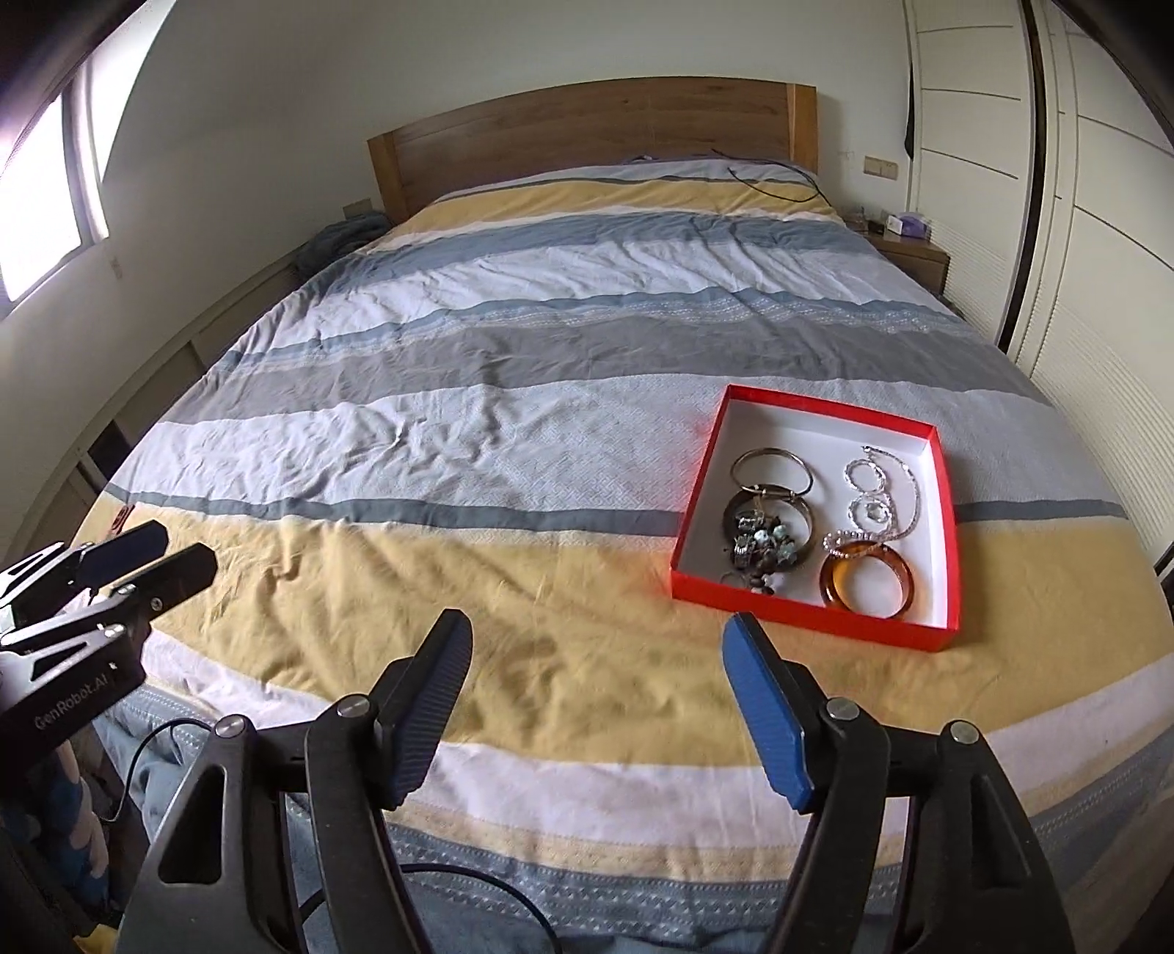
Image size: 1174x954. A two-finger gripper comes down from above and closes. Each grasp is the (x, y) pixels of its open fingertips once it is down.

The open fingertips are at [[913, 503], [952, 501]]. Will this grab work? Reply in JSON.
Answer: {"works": true}

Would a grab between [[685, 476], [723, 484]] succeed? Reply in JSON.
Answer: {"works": true}

